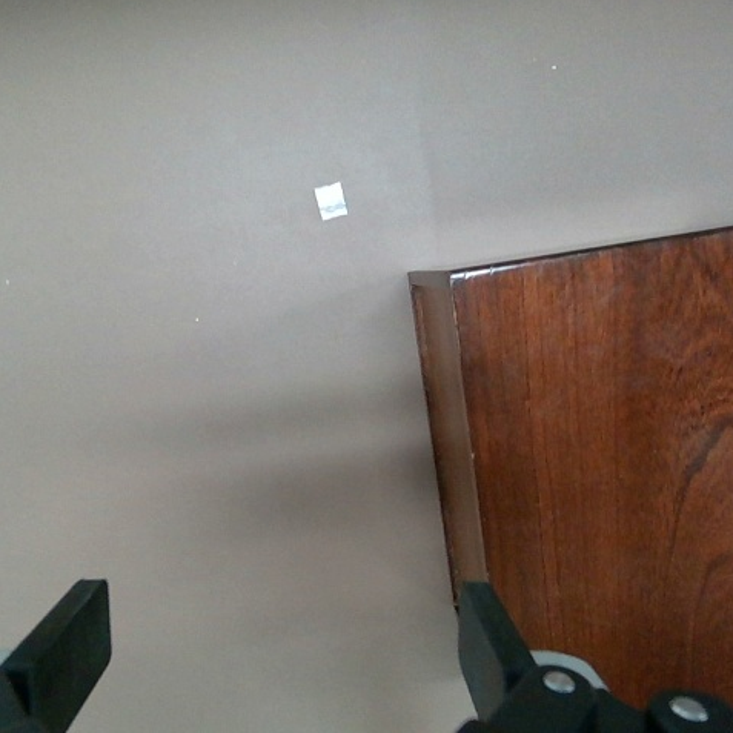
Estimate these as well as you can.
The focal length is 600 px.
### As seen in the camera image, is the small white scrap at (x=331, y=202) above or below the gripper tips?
Above.

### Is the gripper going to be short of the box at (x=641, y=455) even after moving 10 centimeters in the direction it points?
Yes.

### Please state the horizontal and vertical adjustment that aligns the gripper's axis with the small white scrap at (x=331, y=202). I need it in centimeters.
1.7 centimeters to the right, then 18.0 centimeters up.

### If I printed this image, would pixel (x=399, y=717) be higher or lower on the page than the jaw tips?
Lower.

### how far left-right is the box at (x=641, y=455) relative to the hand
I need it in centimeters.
20.2 centimeters to the right.

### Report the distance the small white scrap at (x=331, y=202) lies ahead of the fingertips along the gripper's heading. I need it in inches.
15.1 inches.

